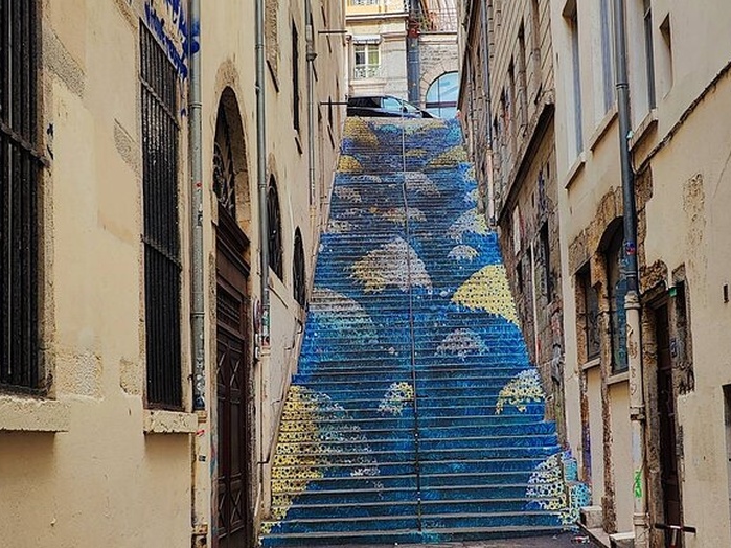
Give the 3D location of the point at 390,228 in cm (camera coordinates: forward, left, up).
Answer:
(1962, -45, 81)

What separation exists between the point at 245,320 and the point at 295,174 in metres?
4.83

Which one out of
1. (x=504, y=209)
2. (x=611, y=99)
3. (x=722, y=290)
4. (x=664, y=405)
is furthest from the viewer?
(x=504, y=209)

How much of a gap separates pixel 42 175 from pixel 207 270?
351 centimetres

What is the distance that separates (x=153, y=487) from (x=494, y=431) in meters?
7.26

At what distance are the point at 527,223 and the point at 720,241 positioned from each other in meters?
8.49

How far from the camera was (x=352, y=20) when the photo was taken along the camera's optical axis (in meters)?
40.2

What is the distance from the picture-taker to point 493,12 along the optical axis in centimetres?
1978

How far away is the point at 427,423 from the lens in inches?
526

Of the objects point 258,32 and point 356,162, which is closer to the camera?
point 258,32

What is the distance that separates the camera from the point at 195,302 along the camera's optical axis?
24.8ft

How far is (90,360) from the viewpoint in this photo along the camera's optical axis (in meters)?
5.29

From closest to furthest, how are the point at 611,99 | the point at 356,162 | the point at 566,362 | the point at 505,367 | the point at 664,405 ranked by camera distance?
the point at 664,405 → the point at 611,99 → the point at 566,362 → the point at 505,367 → the point at 356,162

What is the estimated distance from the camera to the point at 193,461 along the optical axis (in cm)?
738

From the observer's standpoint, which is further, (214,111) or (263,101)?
(263,101)

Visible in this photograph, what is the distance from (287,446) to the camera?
1283 centimetres

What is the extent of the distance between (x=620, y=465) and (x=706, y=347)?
11.0ft

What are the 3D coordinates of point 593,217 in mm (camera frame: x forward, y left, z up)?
(10230, -2126, 532)

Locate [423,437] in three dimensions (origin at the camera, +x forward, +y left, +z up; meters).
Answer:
(13.03, -0.68, -1.94)

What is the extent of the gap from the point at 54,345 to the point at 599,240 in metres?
6.28

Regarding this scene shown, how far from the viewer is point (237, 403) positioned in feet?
34.9

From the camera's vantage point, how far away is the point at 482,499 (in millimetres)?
11652

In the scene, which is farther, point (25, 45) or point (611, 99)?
point (611, 99)
